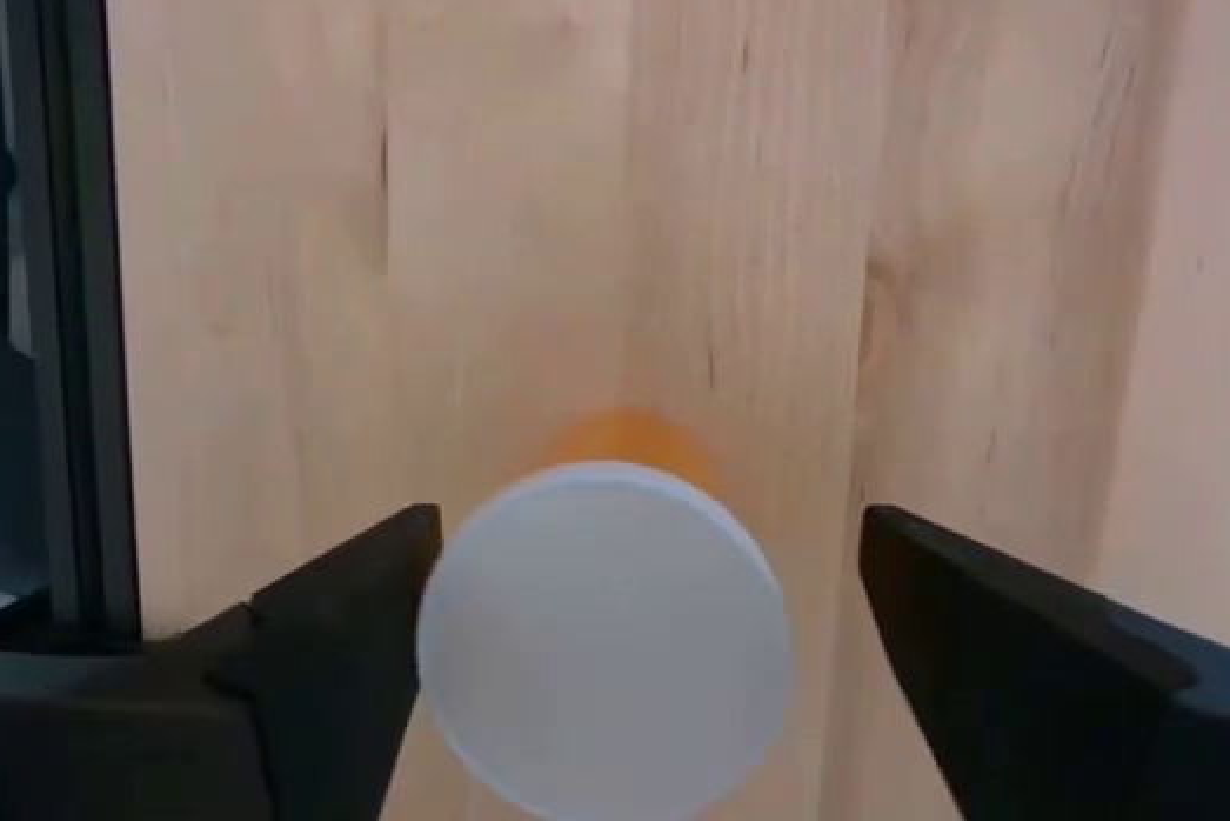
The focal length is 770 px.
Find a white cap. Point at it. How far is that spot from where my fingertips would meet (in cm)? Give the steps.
Where the fingertips would meet: pixel (664, 528), depth ~ 10.9 cm
White cap: pixel (607, 657), depth ~ 8.1 cm
Forward = object depth - fingertip depth = 8.1 - 10.9 = -2.8 cm
Right of the fingertips ~ -0.9 cm
Down from the fingertips ~ 0.9 cm
Straight-line distance = sqrt(forward**2 + right**2 + down**2) = sqrt((-2.8)**2 + (-0.9)**2 + 0.9**2) = 3.1 cm
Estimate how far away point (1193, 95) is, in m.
0.130
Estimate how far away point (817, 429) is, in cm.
14.3
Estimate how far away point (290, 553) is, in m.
0.154
